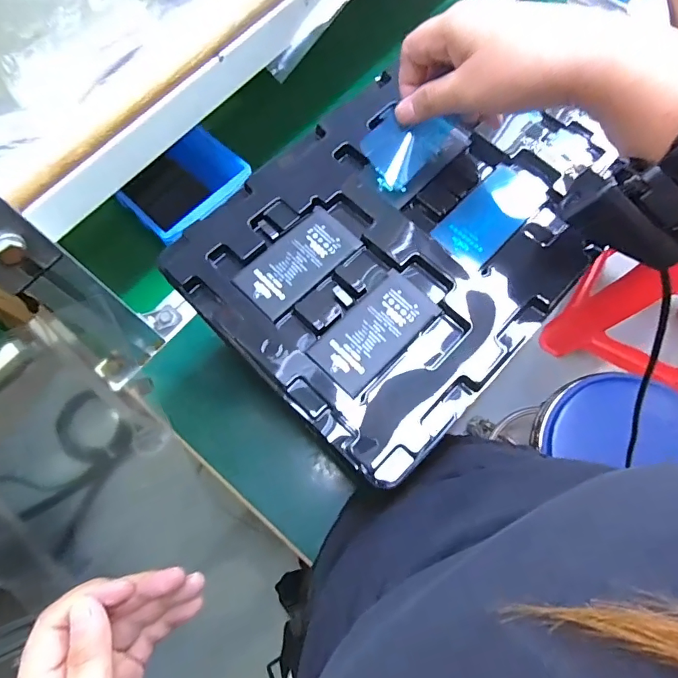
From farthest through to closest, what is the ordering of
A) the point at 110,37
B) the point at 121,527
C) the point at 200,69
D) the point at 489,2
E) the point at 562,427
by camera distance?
the point at 121,527, the point at 562,427, the point at 200,69, the point at 110,37, the point at 489,2

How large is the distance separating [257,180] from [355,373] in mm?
161

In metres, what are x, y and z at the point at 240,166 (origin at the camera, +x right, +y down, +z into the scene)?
(-0.120, -0.209, 0.536)

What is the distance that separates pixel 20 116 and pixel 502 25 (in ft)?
1.07

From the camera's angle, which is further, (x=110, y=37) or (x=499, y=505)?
(x=110, y=37)

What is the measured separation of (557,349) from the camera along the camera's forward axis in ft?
4.25

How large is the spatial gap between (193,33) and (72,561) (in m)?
1.19

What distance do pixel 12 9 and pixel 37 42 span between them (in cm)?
2.1

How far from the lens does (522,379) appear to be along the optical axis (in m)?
1.34

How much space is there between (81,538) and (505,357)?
48.47 inches

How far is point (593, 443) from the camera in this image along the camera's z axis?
79.4cm

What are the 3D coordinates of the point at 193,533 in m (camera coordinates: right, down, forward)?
(-0.402, 0.538, 1.223)

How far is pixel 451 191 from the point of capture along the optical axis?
331 mm

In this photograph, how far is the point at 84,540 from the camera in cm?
112.2

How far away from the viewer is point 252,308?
0.963ft

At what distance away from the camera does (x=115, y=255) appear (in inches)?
29.89

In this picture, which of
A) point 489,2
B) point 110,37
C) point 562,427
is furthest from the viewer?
point 562,427

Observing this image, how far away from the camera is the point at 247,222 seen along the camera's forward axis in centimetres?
31.3

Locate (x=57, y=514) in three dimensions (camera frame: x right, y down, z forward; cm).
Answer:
(-70.6, 44.1, 111.3)

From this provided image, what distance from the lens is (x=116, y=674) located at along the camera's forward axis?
0.818ft

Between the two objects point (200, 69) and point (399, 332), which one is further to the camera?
point (200, 69)

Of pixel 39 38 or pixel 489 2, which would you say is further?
pixel 39 38

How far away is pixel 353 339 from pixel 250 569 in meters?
1.22
